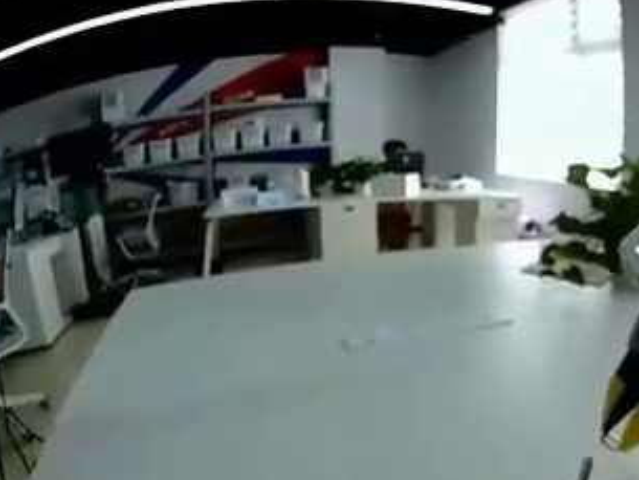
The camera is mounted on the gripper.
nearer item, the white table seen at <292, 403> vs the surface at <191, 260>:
white table seen at <292, 403>
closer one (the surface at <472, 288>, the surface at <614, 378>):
surface at <614, 378>
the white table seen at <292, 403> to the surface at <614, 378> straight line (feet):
1.2
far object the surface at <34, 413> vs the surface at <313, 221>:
surface at <313, 221>
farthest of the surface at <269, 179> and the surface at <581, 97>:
surface at <269, 179>
